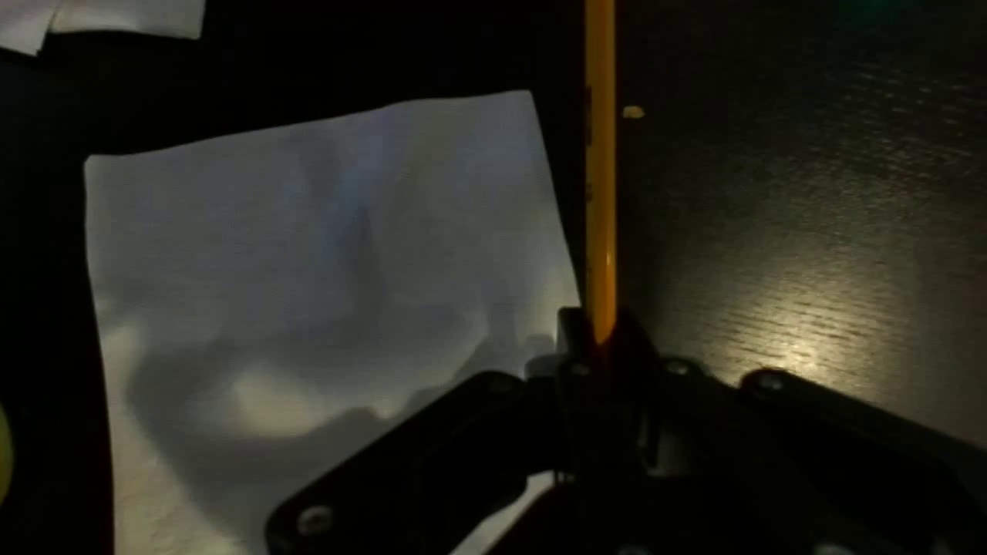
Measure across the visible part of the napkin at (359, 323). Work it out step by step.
Actual span: about 16.4 cm
Opposite edges: (103, 367), (576, 286)
Apparent span = sqrt((576 - 103)^2 + (367 - 286)^2) = 480 px
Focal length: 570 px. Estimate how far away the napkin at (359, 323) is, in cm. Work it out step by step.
Depth = focal length * actual span / apparent span = 570 * 16.4 / 480 = 19.5 cm
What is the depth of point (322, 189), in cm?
20.8
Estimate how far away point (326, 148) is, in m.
0.212
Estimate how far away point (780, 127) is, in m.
0.213
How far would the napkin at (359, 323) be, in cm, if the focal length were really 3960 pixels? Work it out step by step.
Depth = focal length * actual span / apparent span = 3960 * 16.4 / 480 = 135.3 cm
